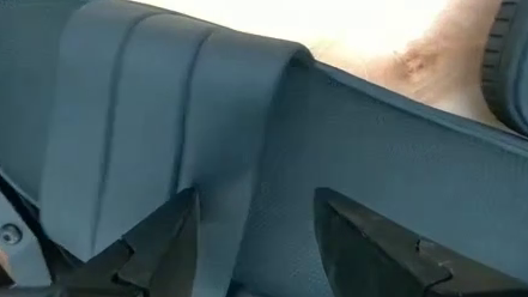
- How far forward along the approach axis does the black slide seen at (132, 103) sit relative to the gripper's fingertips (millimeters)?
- 7 mm
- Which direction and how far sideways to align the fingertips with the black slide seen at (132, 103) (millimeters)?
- 33 mm left
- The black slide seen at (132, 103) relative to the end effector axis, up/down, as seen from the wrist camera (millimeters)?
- 26 mm up
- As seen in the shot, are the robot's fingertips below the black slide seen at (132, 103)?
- yes
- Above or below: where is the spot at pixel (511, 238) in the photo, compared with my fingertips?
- below
